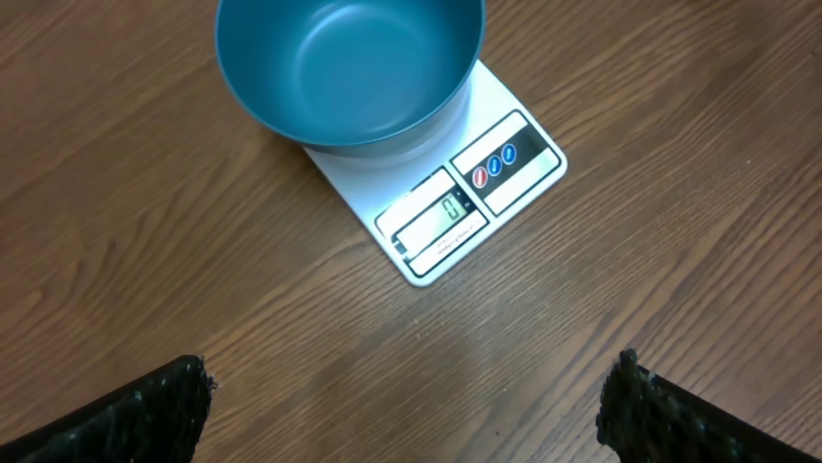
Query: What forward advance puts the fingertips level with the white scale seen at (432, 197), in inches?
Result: 8.7
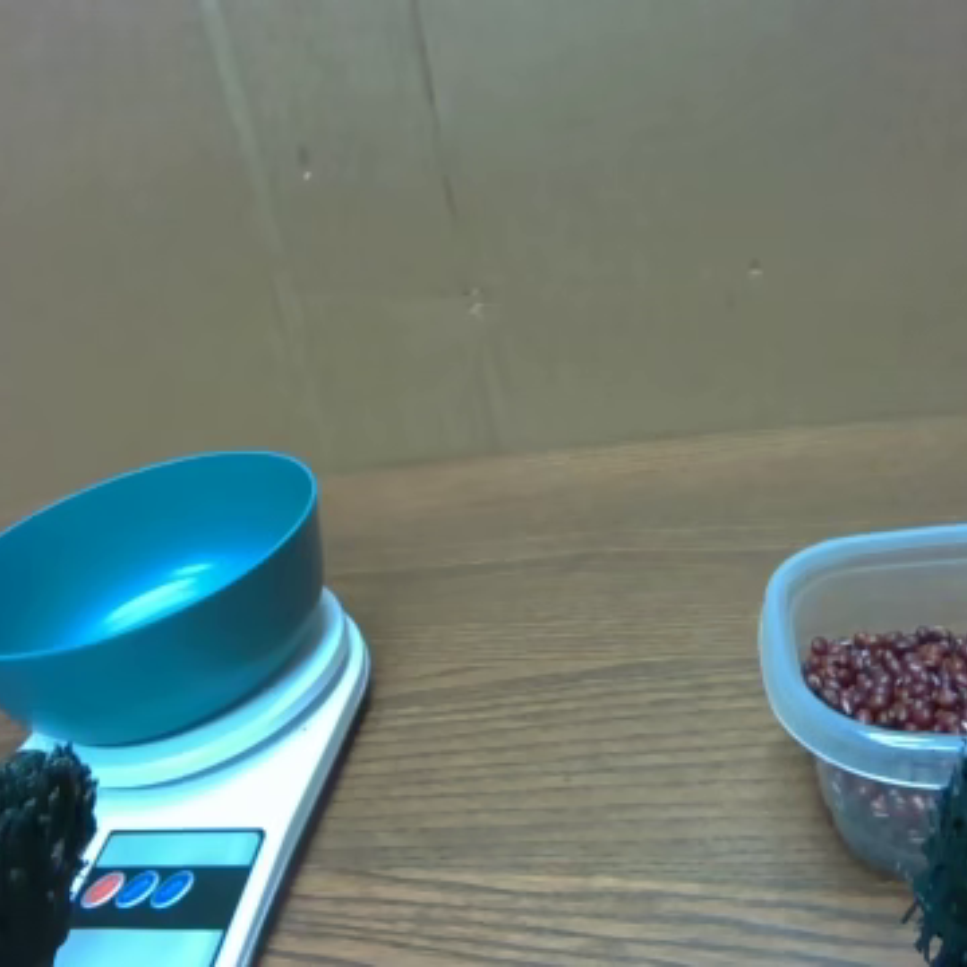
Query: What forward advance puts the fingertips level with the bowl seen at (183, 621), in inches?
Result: 7.8
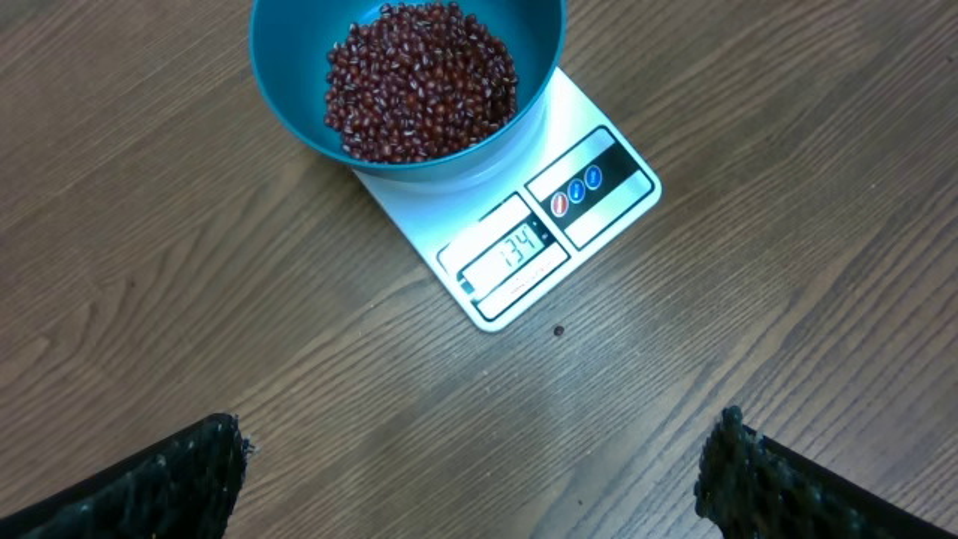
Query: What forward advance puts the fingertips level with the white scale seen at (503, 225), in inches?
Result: 8.7
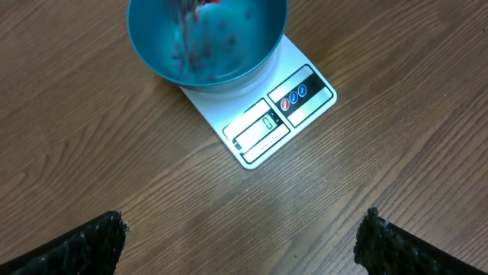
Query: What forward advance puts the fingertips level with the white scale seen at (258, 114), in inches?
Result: 8.7
